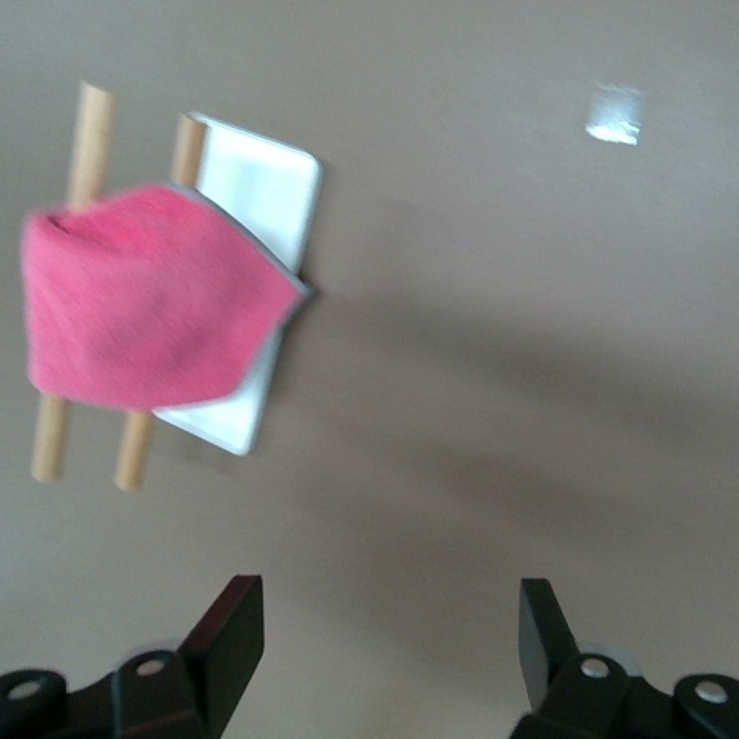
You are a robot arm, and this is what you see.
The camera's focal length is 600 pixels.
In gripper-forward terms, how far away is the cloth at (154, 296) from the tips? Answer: Around 176 millimeters to go.
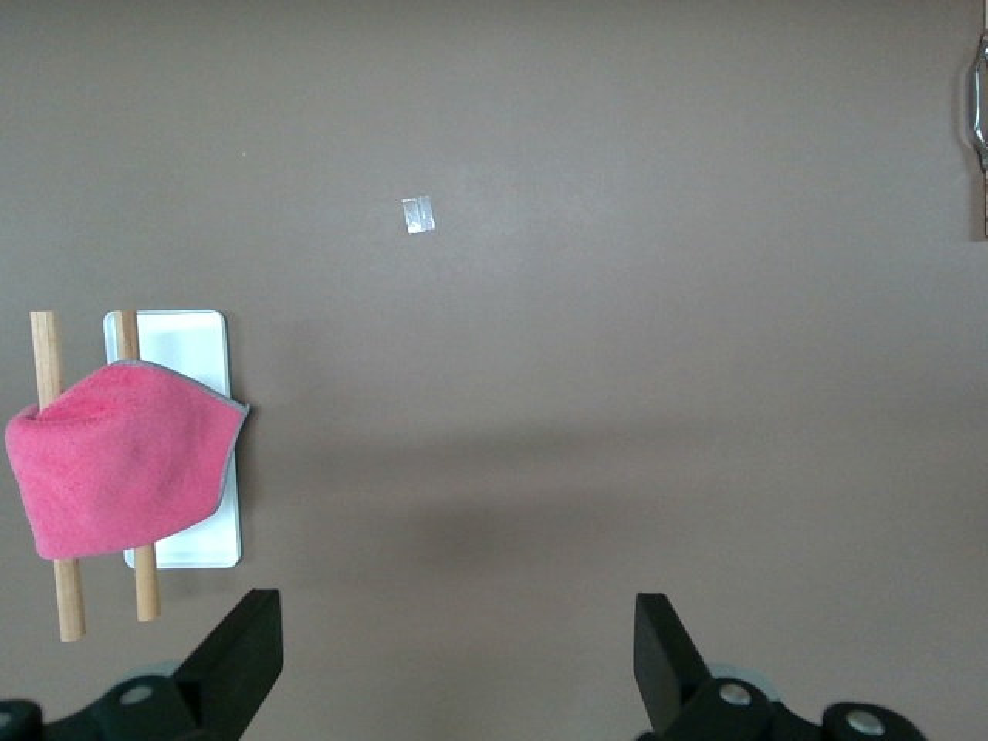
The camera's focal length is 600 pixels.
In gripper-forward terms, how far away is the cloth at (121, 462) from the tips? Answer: Around 259 millimeters to go.
